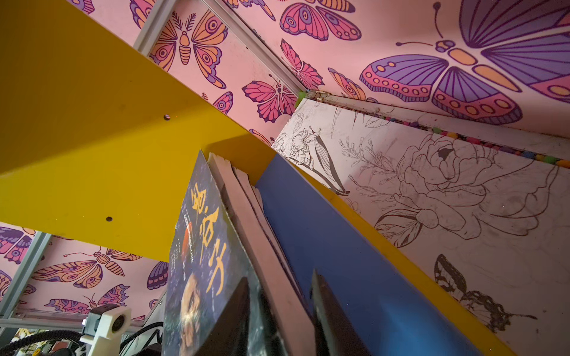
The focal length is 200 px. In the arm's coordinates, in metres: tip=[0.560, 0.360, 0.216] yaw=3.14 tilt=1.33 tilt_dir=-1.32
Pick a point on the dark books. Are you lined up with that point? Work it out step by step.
Dark books: at (210, 246)
Going straight down, the gripper lands at: (277, 288)
Offset right in the image ≈ -0.058 m
Offset up in the image ≈ 0.035 m
Image right, in the arm's axes = (cos(yaw), sin(yaw)) = (cos(3.14), sin(3.14)) = (-1.000, 0.002)
Image up, in the arm's axes = (-sin(yaw), cos(yaw)) = (-0.002, -1.000)
Move = offset right × image right + offset up × image up = -0.058 × (-1.000, 0.002) + 0.035 × (-0.002, -1.000) = (0.058, -0.035) m
Target = tip + move = (0.560, 0.360) + (0.058, -0.035) = (0.618, 0.325) m
Length of the move = √(0.058² + (-0.035)²) = 0.068 m
Lined up (within 0.02 m)? 0.068 ≥ 0.02, so no
